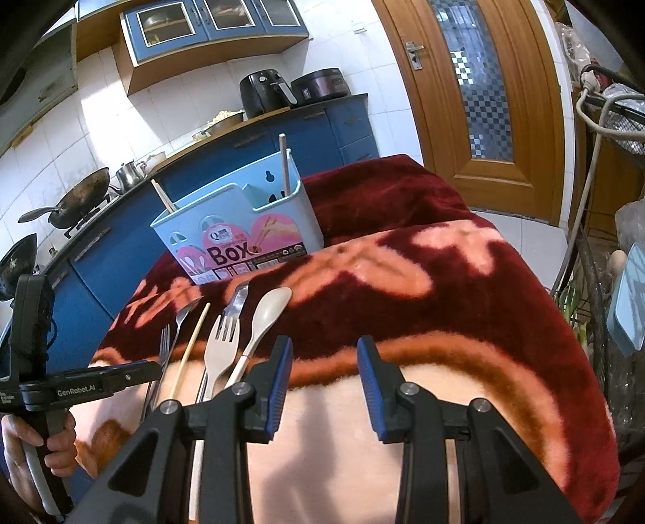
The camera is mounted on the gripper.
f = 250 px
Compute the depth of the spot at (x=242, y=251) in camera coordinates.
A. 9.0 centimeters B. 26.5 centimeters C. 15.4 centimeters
B
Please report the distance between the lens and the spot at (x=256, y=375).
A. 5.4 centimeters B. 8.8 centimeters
B
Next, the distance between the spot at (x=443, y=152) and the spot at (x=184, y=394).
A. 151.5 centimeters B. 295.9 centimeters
A
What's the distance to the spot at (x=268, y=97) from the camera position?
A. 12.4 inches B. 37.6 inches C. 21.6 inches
B
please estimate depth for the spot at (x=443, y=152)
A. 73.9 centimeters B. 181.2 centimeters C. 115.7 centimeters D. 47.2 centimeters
C
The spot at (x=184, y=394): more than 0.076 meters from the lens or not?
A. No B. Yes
B
